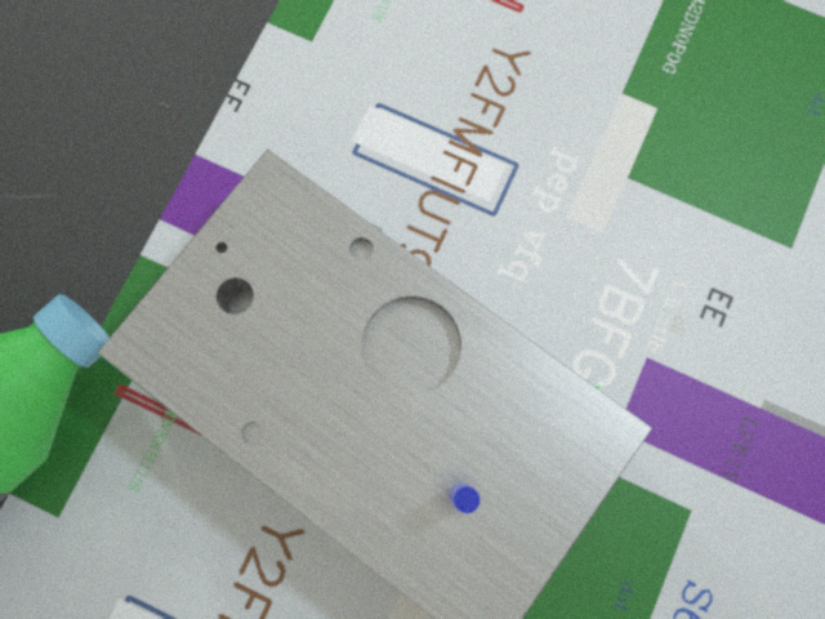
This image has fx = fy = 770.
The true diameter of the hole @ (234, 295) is 1.5 centimeters.
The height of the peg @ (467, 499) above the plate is 3.0 centimeters.
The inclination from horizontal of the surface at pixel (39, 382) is 50°.
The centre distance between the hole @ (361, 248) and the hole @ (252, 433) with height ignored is 8.4 centimeters.
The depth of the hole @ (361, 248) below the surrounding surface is 0.6 centimeters.
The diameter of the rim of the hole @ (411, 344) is 3.9 centimeters.
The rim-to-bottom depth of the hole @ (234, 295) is 2.2 centimeters.
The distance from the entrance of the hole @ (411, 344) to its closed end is 0.7 centimeters.
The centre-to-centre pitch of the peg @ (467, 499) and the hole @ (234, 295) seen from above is 11.8 centimeters.
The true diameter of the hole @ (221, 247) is 0.5 centimeters.
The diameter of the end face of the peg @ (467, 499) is 0.9 centimeters.
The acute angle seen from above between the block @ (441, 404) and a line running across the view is 37°.
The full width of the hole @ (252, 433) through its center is 0.9 centimeters.
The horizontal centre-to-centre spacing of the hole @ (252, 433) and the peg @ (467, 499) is 8.3 centimeters.
